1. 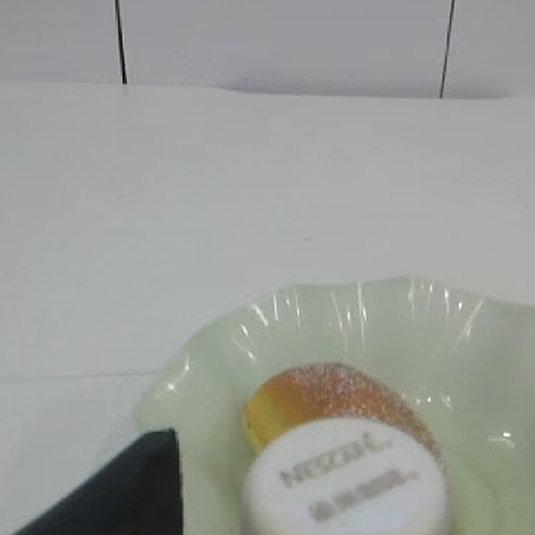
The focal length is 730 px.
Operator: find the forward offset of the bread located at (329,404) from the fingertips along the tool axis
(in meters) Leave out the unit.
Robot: 0.152
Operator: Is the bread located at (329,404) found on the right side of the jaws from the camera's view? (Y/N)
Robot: N
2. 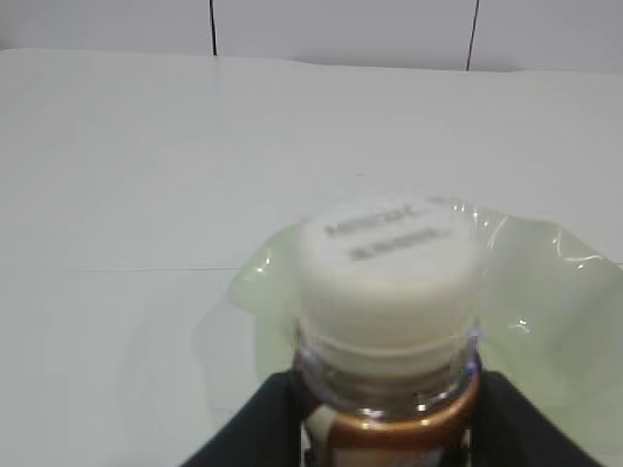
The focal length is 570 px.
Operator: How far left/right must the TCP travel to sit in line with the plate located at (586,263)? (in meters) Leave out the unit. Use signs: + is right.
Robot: +0.119
